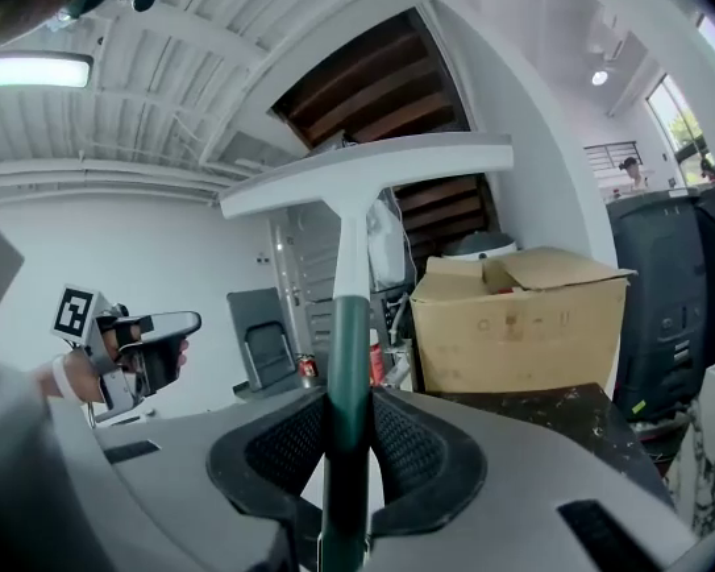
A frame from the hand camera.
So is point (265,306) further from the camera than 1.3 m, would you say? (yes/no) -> yes
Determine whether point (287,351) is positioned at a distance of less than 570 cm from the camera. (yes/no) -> yes
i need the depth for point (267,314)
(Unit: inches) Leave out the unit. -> 87.6
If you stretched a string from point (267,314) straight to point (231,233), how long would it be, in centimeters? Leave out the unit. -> 109.1
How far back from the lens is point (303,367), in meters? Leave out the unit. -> 1.434
